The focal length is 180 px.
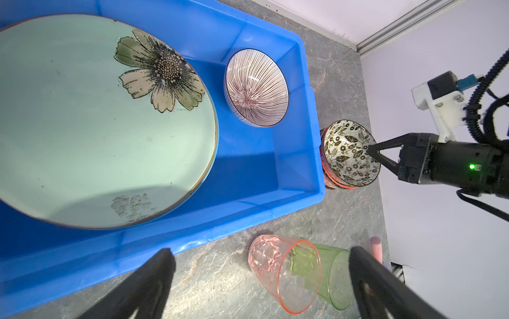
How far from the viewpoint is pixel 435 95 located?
25.1cm

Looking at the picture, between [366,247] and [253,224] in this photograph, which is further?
[366,247]

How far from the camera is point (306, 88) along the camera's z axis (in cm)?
27.9

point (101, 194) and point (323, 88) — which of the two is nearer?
point (101, 194)

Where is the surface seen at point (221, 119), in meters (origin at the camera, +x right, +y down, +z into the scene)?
(-0.059, -0.059, 0.296)

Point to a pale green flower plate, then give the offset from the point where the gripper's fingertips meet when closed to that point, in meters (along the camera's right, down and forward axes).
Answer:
[95, 124], offset (-0.164, -0.082, 0.088)

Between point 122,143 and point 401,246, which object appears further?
point 401,246

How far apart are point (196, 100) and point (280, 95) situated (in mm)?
143

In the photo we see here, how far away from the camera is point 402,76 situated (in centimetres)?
54.9

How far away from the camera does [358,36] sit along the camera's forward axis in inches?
23.56

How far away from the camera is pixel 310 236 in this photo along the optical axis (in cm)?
38.7

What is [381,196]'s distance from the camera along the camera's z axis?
590 mm

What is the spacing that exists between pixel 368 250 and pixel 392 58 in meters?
0.553

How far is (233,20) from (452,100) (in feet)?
1.008

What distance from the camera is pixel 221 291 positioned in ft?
0.889

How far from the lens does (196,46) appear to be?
0.253m

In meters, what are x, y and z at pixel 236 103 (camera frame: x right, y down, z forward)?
(-0.036, -0.082, 0.297)

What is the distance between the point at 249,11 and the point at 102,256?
1.391ft
